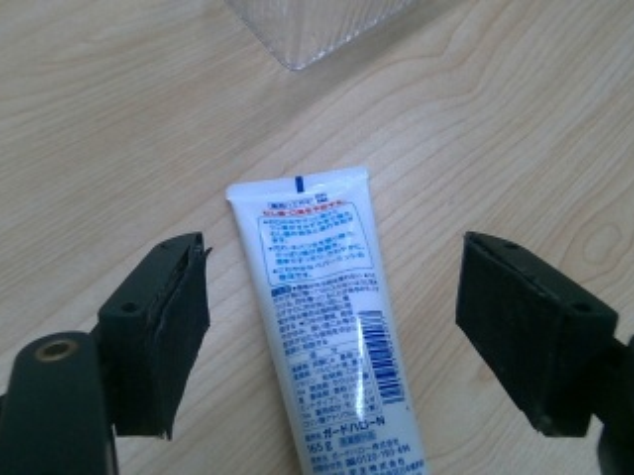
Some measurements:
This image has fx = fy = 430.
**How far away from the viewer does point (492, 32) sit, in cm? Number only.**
23.4

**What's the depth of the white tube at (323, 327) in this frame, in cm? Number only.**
15.0

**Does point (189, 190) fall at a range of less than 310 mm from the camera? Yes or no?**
Yes.

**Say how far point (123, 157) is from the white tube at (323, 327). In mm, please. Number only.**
116

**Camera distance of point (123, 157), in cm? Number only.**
18.5

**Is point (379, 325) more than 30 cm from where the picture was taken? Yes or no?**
No.

